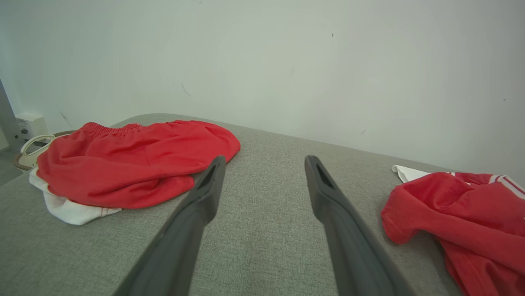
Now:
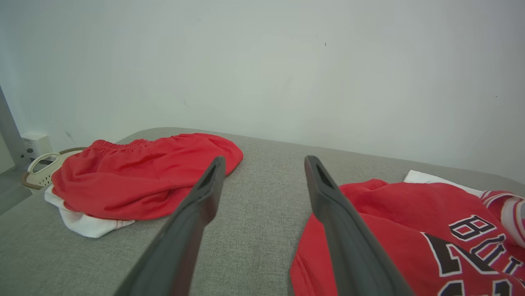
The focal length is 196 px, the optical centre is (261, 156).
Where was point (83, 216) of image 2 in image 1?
[66, 201]
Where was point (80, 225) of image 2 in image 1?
[63, 211]
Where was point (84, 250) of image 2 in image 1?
[65, 237]
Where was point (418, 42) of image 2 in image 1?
[429, 39]
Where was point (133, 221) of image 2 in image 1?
[119, 209]
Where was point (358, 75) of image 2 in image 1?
[364, 69]
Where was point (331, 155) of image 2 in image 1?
[332, 150]
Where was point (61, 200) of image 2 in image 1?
[45, 183]
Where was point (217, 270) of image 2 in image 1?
[205, 265]
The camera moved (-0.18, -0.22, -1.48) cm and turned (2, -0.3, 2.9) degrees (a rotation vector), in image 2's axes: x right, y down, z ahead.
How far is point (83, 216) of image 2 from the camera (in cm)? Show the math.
Same point in image 1: (66, 201)
Lens distortion: too large to triangulate
Depth ~ 20.1 cm
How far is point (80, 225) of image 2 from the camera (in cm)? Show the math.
Same point in image 1: (63, 211)
Lens distortion: too large to triangulate
Depth ~ 19.8 cm
